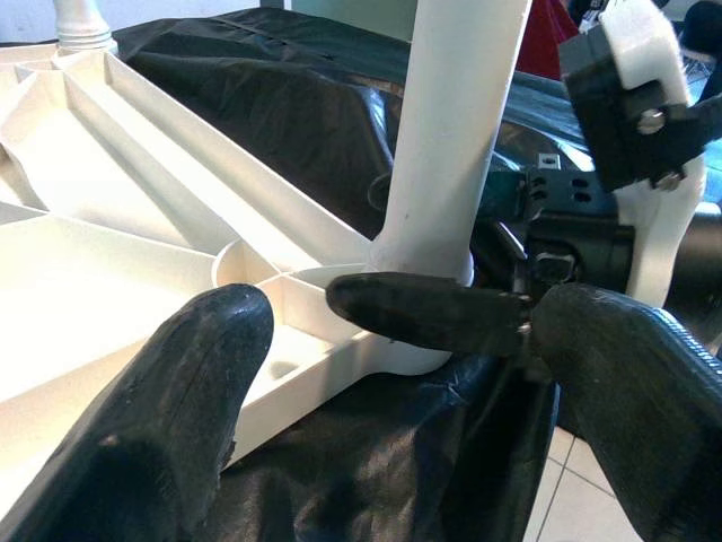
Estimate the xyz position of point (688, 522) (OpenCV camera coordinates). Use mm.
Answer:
(43, 34, 62)

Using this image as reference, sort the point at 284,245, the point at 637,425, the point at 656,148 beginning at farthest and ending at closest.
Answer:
the point at 284,245
the point at 656,148
the point at 637,425

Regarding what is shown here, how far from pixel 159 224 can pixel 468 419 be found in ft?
0.66

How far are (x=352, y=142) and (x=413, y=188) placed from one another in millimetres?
191

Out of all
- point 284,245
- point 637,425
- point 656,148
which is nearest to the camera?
point 637,425

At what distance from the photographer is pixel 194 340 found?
7.0 cm

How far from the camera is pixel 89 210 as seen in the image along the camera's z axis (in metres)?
0.27

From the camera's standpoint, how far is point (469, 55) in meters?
0.14

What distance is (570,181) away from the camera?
0.538 feet

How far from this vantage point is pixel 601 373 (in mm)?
78

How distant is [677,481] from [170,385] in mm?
71

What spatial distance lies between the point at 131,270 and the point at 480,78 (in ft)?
0.61

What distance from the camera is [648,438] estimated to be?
0.218 feet

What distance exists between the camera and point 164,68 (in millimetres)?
434

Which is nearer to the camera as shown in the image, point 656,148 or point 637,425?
point 637,425

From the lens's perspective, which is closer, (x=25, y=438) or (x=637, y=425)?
(x=637, y=425)

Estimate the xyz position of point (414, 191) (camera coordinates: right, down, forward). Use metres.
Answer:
(0.015, -0.029, 0.164)

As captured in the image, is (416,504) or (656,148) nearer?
(656,148)

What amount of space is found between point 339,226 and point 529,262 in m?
0.11

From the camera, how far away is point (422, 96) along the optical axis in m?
0.15

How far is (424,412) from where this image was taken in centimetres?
18.9

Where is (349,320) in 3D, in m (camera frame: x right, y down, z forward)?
(-0.009, 0.019, 0.179)

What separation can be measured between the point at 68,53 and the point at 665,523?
1.731ft
